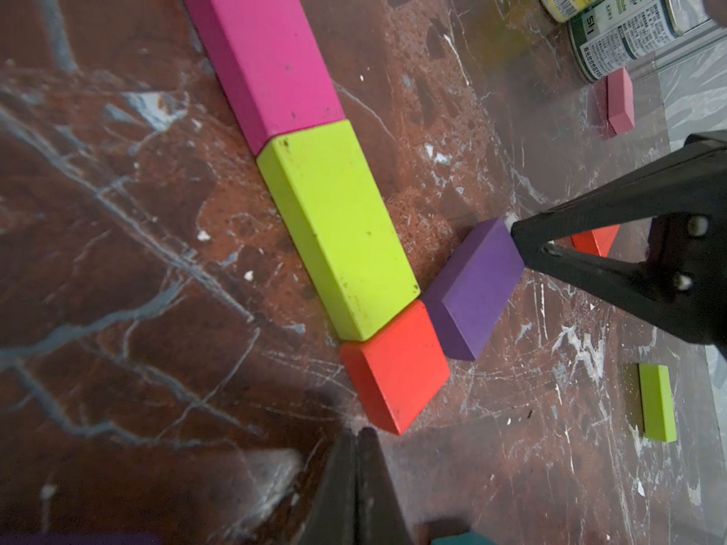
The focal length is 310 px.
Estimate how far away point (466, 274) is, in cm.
12.3
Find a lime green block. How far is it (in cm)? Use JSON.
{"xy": [312, 163], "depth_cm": 8.8}
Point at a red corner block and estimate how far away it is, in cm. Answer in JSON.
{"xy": [397, 368], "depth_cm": 9.7}
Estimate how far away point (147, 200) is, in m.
0.076
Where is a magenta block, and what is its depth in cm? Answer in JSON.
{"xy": [257, 38], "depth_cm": 8.2}
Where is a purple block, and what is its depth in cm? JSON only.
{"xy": [466, 296], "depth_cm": 12.1}
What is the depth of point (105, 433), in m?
0.067
